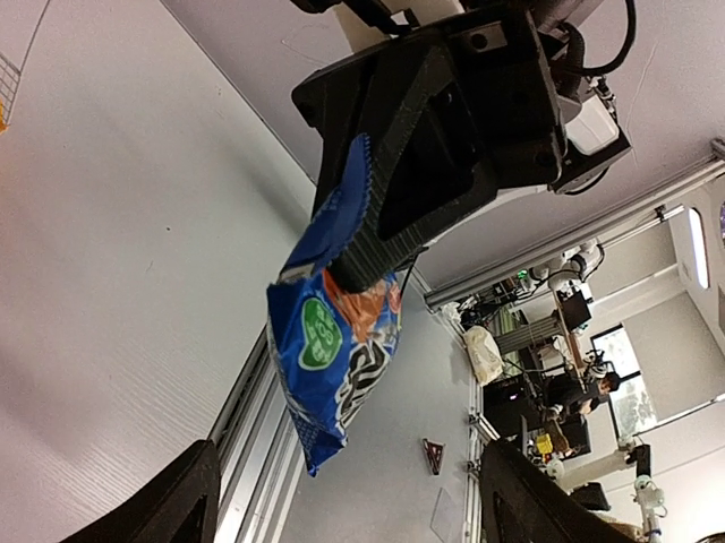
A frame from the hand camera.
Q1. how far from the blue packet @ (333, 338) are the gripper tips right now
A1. 0.037m

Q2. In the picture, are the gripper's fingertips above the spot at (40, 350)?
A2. no

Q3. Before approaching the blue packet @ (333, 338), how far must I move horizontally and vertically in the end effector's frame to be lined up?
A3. left: 0.004m, up: 0.035m

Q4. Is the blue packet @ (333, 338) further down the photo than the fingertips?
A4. no

